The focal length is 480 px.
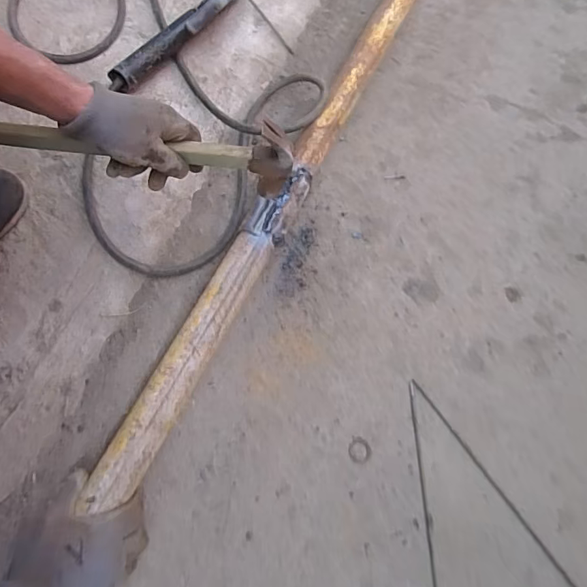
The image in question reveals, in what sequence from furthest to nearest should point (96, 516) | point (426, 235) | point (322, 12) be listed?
point (322, 12), point (426, 235), point (96, 516)

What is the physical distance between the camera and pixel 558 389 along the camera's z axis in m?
0.69

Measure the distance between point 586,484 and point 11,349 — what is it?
0.69 meters

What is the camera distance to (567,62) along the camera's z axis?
850 mm

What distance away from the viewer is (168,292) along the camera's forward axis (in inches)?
25.59

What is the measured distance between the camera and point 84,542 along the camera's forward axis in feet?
1.60

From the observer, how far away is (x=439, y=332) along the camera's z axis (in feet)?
2.25

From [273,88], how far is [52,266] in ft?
1.46

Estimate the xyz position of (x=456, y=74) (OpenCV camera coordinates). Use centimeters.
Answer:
(27.4, -37.9, 81.6)

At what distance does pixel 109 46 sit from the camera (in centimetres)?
64.2

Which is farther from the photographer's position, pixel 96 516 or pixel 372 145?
pixel 372 145

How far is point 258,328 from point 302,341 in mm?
58

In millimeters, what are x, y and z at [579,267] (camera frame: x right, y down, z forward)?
(382, -48, 737)

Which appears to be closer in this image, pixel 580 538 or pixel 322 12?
pixel 580 538

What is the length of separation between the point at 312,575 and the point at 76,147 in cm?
52.7

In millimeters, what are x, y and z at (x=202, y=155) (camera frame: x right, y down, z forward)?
(-100, -152, 495)

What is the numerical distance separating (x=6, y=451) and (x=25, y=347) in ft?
0.38

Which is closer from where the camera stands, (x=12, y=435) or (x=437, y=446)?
(x=12, y=435)

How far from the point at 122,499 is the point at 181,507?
3.16 inches

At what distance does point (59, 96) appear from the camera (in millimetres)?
391

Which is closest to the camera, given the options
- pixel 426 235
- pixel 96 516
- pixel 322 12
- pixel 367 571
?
pixel 96 516

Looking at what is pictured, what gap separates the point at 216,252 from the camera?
2.188ft

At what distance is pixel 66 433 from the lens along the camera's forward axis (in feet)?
1.95
